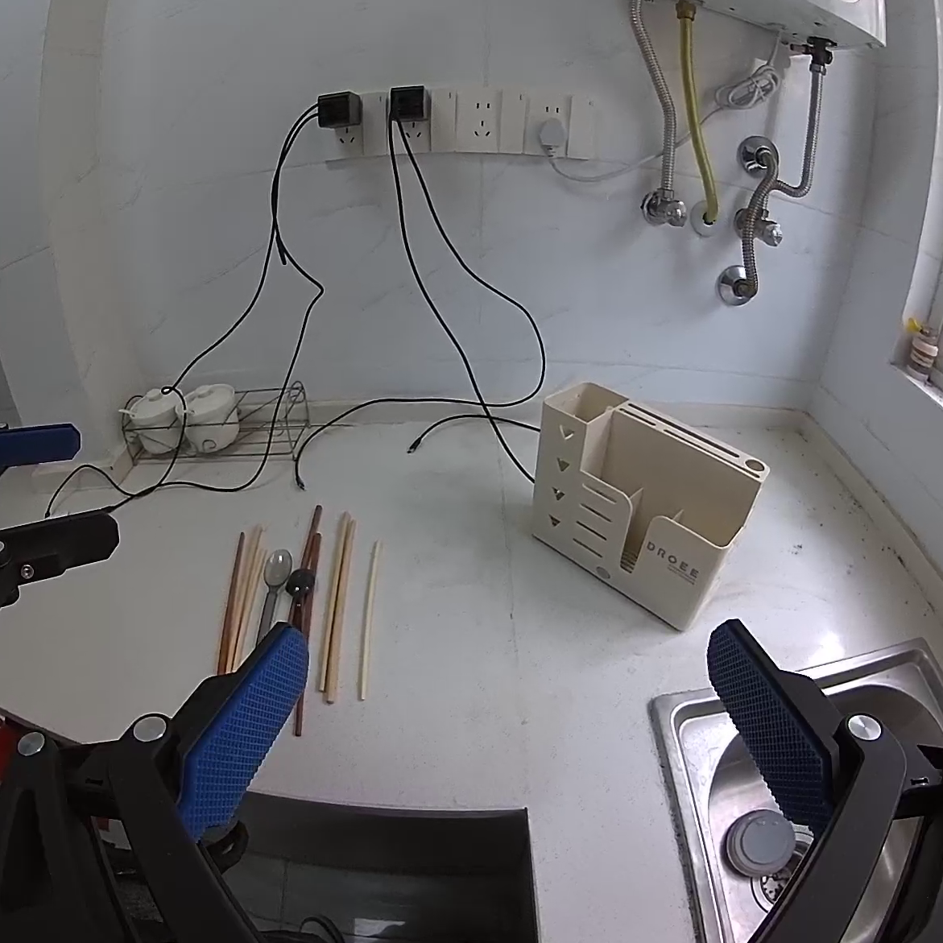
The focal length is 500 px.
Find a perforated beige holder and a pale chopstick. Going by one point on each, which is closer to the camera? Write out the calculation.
Perforated beige holder: at (647, 501), depth ≈ 47.4 cm
Pale chopstick: at (365, 654), depth ≈ 42.4 cm
Comparison: 42.4 < 47.4
Answer: pale chopstick
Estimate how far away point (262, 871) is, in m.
0.751
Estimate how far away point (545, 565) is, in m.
0.529
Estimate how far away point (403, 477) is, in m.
0.646
